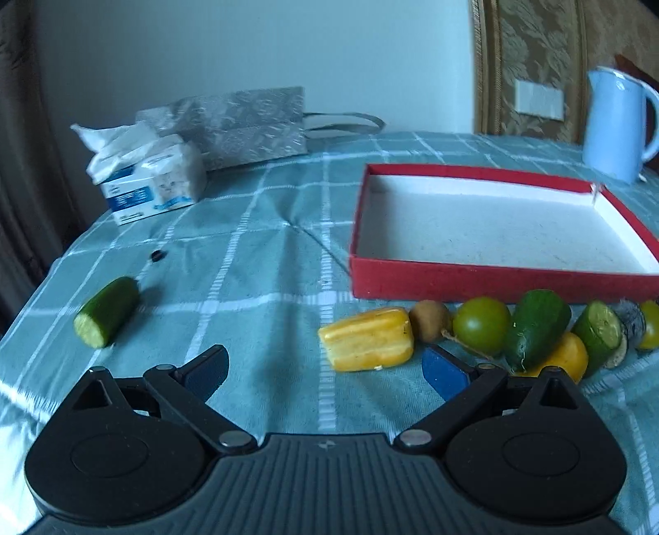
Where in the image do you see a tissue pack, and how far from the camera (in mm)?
[145, 180], 336 mm

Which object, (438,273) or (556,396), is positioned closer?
(556,396)

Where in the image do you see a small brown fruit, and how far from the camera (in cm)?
[429, 320], 16.0 cm

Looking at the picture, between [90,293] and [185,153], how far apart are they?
8.38 inches

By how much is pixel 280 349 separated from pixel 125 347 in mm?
122

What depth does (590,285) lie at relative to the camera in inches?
6.13

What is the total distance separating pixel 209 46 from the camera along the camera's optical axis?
1.866 ft

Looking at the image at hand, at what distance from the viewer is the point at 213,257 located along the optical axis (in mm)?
269

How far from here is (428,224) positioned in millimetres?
272

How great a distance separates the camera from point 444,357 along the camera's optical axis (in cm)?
11.5

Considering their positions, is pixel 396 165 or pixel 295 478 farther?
pixel 396 165

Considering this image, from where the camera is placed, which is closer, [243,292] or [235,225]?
[243,292]

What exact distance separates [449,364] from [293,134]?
448 millimetres

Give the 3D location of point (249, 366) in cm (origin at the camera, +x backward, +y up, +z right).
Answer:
(-17.2, -5.4, -4.5)

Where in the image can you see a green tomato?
[482, 328]

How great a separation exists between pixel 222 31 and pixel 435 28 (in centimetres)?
52.6

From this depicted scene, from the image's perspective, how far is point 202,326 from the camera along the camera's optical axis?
0.664ft

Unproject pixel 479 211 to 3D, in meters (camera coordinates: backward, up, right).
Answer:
(-0.286, 0.065, 0.158)

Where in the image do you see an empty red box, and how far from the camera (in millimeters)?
(493, 284), 174 millimeters

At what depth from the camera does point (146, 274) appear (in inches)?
10.18

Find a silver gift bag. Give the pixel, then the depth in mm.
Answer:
[243, 124], 441 mm

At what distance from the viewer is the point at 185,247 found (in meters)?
0.29
